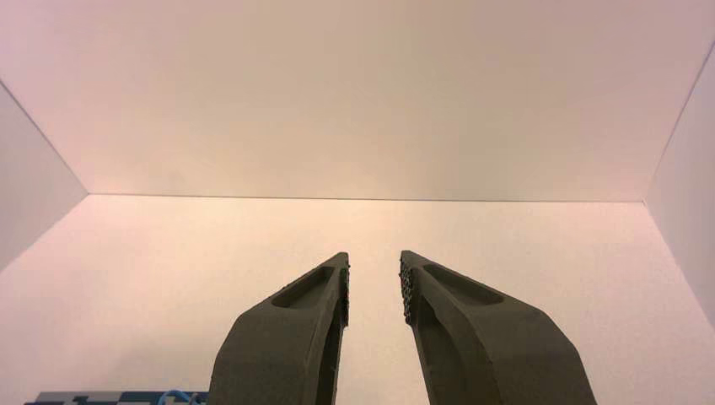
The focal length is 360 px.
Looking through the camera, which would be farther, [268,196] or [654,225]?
[268,196]

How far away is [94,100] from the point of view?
65.8 cm

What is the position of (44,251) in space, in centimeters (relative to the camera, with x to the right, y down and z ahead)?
(-61.5, 10.2, 70.2)

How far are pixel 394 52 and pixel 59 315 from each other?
660 mm

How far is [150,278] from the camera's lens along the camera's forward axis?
23.70 inches

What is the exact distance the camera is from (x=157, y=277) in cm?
59.9

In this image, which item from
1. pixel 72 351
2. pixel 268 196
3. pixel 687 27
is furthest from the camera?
pixel 268 196

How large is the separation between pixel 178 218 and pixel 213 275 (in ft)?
0.665

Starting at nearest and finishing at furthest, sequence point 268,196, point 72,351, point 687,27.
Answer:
point 687,27, point 72,351, point 268,196

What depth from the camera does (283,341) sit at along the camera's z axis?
7.4cm

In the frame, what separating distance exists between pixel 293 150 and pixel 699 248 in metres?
0.595

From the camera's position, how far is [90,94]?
65.0 centimetres

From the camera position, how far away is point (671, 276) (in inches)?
18.57

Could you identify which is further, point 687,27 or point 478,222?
point 478,222

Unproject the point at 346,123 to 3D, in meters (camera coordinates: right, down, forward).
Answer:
(-0.016, -0.123, 0.579)

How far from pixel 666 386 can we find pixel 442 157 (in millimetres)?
388

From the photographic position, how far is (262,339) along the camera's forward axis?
74 mm

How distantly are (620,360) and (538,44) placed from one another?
1.278 ft

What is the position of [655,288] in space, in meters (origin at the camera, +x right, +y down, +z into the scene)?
(0.390, 0.115, 0.462)

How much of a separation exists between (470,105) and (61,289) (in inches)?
29.11

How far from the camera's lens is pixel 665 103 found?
47.9 cm

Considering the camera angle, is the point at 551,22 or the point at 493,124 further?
the point at 493,124

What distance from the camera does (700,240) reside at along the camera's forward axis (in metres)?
0.452
